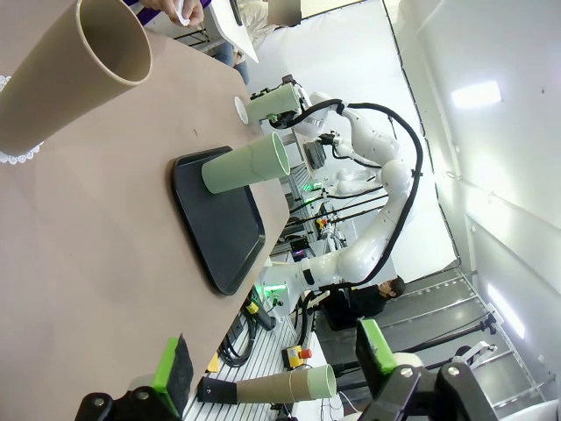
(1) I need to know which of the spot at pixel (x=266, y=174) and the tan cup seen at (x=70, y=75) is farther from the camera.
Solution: That would be the spot at pixel (x=266, y=174).
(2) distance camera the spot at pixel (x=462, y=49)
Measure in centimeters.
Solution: That's 251.7 cm.
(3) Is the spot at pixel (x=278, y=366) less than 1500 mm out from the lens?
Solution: yes
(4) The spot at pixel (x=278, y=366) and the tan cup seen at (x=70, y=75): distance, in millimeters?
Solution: I get 1051 mm.
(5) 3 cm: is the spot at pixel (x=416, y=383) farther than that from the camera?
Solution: yes
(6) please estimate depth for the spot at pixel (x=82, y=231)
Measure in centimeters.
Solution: The depth is 28.7 cm.
